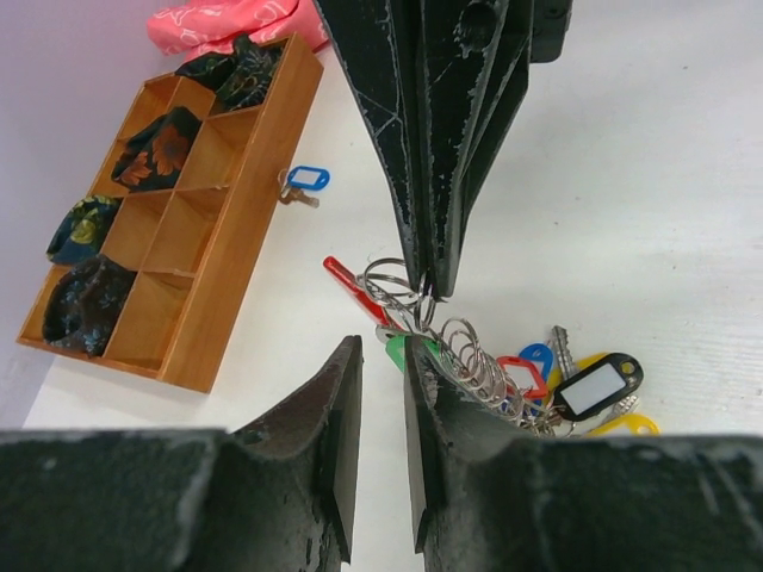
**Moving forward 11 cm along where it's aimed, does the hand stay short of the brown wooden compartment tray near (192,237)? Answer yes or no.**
yes

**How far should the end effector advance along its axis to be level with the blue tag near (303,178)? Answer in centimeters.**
About 26.8 cm.

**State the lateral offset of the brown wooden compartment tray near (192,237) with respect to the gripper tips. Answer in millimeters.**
Estimate: 188 mm left.

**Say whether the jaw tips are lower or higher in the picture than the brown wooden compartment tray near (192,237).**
In the picture, the jaw tips appear lower than the brown wooden compartment tray near (192,237).

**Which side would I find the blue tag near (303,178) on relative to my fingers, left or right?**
Left, no doubt.

